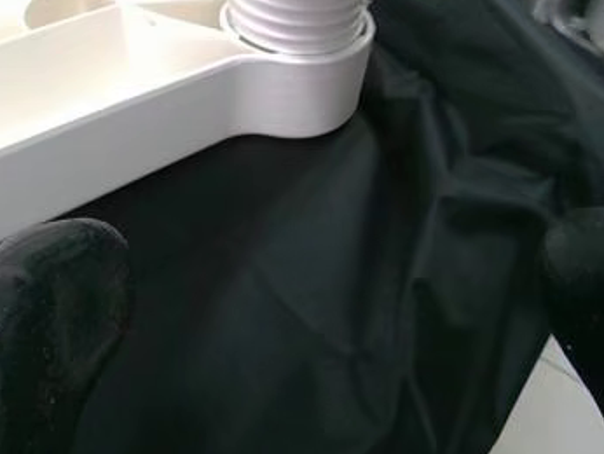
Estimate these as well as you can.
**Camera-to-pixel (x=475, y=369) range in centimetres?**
18.7

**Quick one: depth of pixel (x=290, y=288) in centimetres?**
18.8

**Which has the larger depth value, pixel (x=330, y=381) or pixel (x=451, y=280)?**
pixel (x=451, y=280)

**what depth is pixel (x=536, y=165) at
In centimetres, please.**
23.6

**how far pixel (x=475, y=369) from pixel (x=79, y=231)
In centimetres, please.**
12.6

